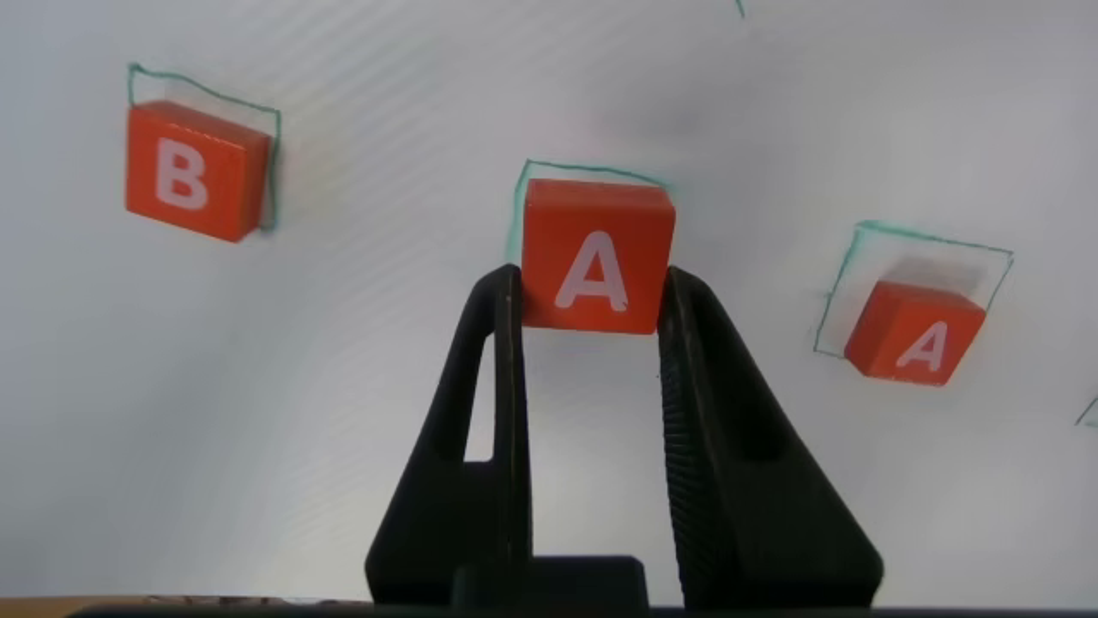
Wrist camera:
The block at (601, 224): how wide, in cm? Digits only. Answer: 2.9
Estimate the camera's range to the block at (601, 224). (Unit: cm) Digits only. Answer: 10.9
